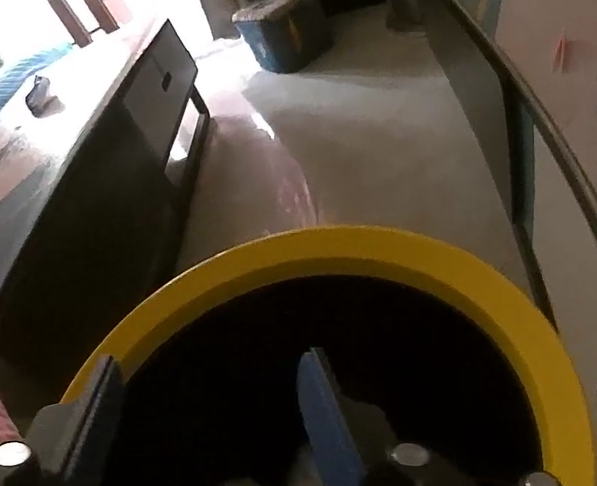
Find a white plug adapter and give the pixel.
Not found.
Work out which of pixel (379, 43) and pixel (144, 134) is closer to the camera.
Pixel (144, 134).
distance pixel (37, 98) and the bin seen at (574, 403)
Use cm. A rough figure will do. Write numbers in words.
One hundred thirty-one centimetres.
